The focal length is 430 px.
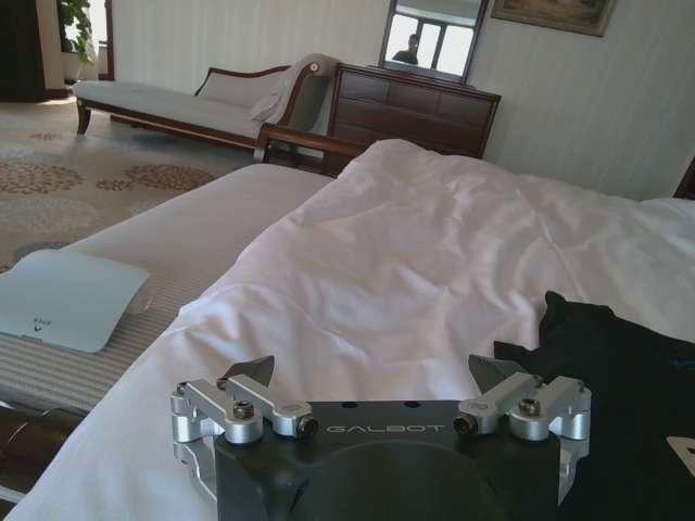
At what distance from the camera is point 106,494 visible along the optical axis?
23.2 centimetres

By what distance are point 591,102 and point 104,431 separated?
379.8 cm

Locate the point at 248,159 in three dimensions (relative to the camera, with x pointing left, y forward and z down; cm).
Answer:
(83.4, 352.2, -88.3)

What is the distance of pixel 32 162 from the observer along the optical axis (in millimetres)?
2504

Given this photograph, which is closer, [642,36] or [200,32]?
[642,36]

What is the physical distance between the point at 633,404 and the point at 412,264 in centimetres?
31.5

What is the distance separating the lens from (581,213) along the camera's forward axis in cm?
113.4

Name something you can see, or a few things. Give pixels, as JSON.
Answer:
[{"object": "clothes", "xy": [619, 392]}]

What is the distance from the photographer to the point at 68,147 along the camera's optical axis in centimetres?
290.5

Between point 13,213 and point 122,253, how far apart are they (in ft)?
4.843

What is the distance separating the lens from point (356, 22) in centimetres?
330.4

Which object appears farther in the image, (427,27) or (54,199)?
(427,27)

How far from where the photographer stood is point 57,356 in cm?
55.5

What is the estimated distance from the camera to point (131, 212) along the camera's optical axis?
7.004ft

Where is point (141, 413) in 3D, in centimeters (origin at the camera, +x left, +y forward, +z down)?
(13.7, 28.1, 9.7)

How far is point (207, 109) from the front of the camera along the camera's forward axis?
3.207m

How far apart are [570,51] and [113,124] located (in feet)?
12.302

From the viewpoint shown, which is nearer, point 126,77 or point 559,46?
point 559,46
